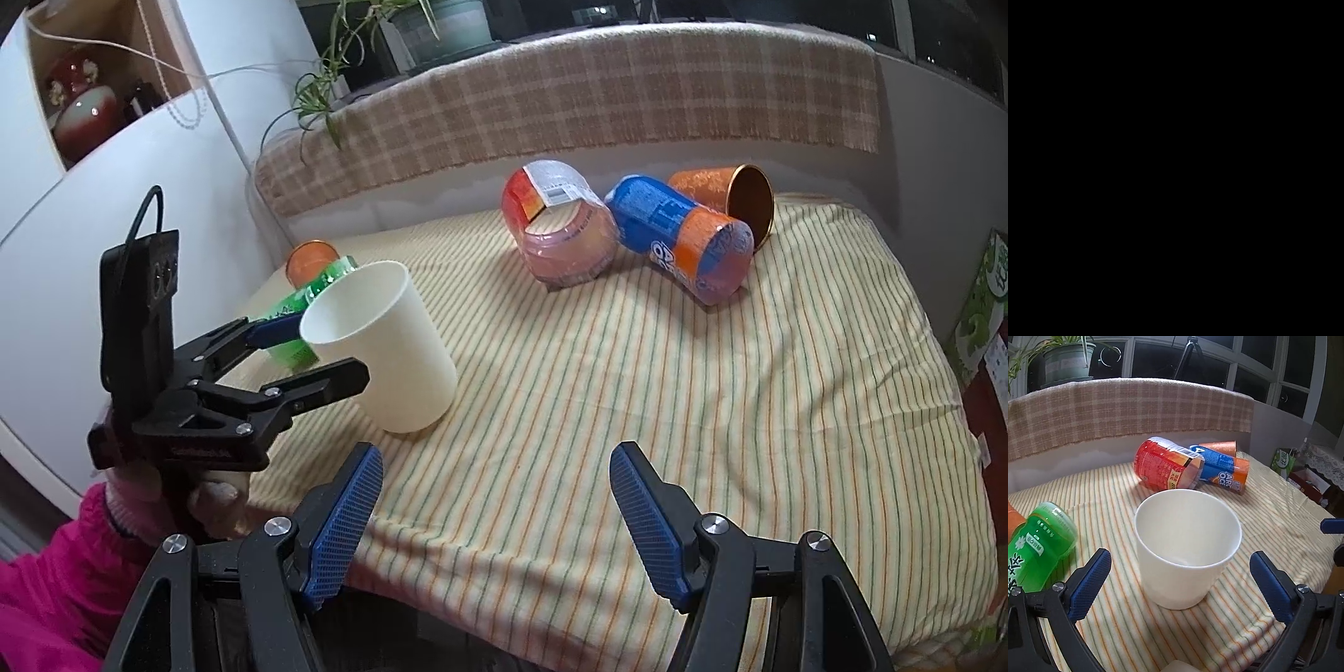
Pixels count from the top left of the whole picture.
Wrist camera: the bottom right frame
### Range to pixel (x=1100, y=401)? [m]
About 0.271 m.

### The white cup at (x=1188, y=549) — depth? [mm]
About 166 mm.

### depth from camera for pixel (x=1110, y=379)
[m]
About 0.257 m.

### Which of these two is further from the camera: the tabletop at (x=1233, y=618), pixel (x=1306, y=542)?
Pixel (x=1306, y=542).

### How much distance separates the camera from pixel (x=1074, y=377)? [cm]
About 26.5 cm.

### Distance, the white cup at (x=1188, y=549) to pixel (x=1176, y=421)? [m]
About 0.329 m.

